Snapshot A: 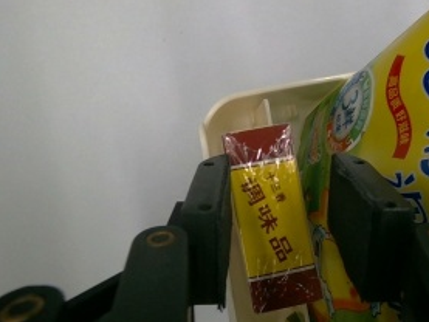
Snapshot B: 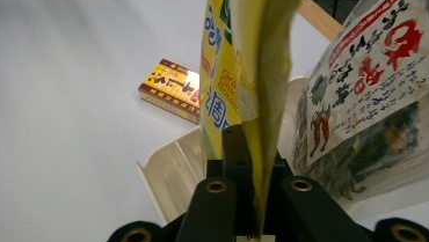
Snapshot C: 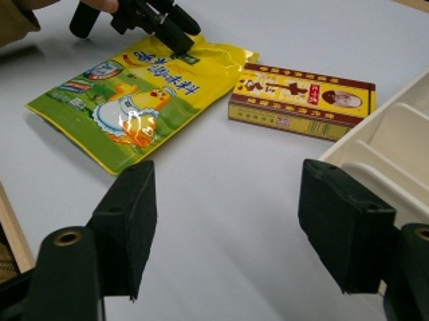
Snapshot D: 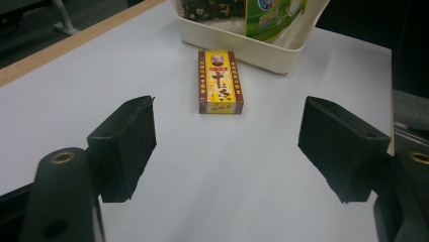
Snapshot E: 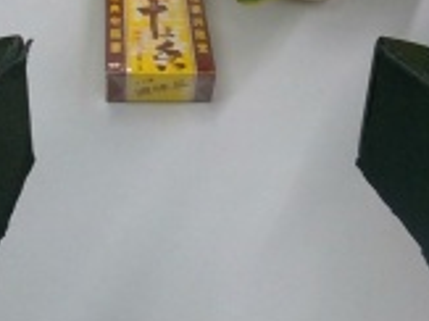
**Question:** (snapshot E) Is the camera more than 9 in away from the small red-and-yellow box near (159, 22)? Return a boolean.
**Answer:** true

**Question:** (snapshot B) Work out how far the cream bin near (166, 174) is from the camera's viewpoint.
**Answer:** It's 10.8 in away.

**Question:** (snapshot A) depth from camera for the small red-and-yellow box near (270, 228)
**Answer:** Its depth is about 4.9 in.

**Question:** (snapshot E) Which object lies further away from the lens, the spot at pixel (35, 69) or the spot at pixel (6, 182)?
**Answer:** My answer is the spot at pixel (35, 69).

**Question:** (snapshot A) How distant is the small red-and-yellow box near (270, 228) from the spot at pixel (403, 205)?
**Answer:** About 2.4 in, straight-line.

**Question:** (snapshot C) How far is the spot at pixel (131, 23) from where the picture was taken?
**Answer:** It's roughly 11.6 in from the lens.

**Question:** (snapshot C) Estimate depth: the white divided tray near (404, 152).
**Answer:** 8.0 in.

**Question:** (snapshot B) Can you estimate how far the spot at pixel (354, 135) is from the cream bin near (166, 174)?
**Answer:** They're about 7.4 in apart.

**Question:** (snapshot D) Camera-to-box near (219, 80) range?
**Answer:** Somewhere near 12.3 in.

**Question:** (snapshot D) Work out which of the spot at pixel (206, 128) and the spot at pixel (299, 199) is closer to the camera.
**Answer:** The spot at pixel (299, 199) is closer to the camera.

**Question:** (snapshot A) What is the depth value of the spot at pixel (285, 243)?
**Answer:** The camera is 5.0 in from the spot at pixel (285, 243).

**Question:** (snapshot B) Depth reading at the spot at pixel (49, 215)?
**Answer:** Looks like 10.2 in.

